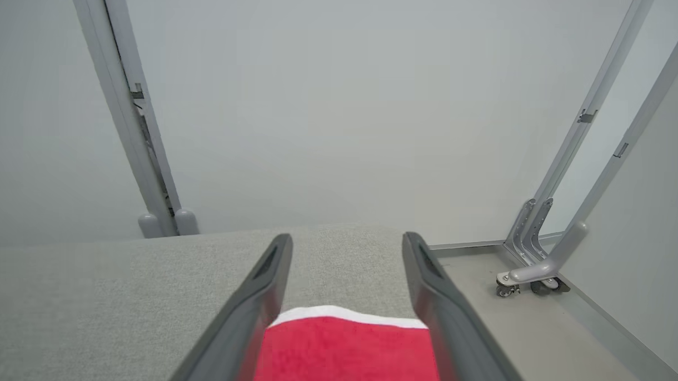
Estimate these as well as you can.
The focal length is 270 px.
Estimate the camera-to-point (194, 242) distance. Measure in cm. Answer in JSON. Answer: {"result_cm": 35.4}
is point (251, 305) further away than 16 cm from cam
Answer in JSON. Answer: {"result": false}
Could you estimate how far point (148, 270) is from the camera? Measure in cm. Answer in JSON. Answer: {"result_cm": 30.1}
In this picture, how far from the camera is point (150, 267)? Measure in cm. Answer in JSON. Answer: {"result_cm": 30.5}
